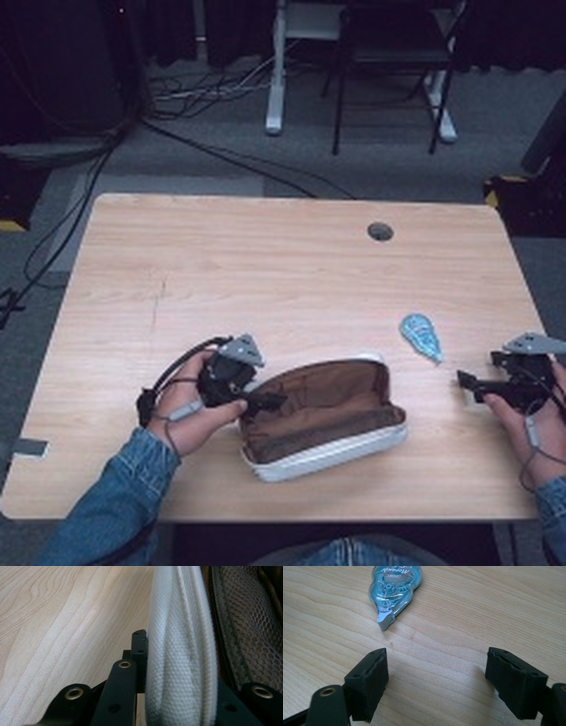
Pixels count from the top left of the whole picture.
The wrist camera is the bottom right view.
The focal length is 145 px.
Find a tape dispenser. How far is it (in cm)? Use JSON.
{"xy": [394, 583], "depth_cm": 13.4}
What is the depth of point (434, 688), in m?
0.101
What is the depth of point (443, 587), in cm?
15.3
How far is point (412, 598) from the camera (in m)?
0.137
